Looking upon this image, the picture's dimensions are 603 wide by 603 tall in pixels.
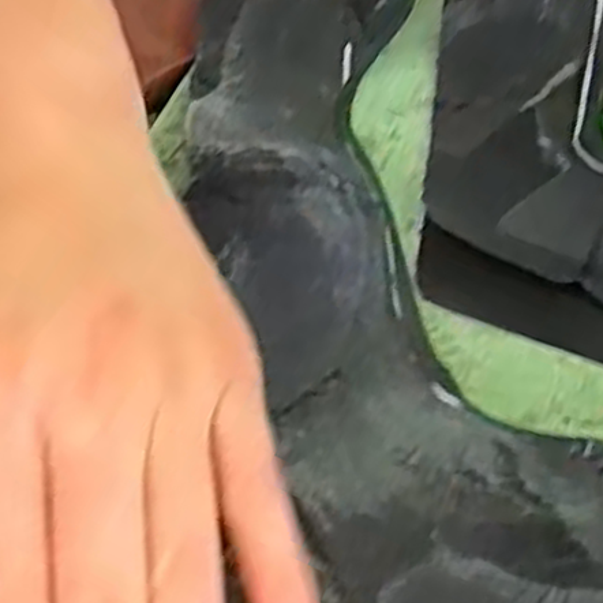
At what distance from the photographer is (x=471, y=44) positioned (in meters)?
0.39

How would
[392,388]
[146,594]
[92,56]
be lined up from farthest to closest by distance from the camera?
1. [392,388]
2. [92,56]
3. [146,594]

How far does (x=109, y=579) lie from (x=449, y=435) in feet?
0.33

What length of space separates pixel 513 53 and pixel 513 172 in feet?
0.20

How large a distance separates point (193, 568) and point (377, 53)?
0.24m

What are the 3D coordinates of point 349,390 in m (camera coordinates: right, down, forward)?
(0.013, 0.025, 0.278)

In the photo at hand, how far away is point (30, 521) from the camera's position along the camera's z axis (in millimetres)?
198

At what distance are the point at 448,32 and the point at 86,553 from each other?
27.1cm

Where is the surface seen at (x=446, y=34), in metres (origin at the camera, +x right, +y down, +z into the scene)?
(0.059, -0.108, 0.396)

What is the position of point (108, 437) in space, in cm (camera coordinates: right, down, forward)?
(-3.9, 2.7, 20.7)

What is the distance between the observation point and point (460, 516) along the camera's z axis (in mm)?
240

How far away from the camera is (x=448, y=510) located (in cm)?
24.2

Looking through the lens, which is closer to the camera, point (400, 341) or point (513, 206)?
point (400, 341)

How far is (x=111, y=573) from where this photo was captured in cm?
19.9

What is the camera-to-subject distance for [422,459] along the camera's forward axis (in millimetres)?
255

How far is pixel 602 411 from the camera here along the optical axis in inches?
11.55

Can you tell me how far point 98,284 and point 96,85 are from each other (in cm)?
5.9

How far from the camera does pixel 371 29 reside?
386mm

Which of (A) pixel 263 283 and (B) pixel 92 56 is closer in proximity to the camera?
(B) pixel 92 56

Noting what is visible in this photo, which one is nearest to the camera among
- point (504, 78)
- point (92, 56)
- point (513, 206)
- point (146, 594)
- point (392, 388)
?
point (146, 594)

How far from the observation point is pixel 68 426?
205 mm

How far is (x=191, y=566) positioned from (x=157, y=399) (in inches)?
1.37

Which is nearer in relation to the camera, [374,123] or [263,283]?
[263,283]
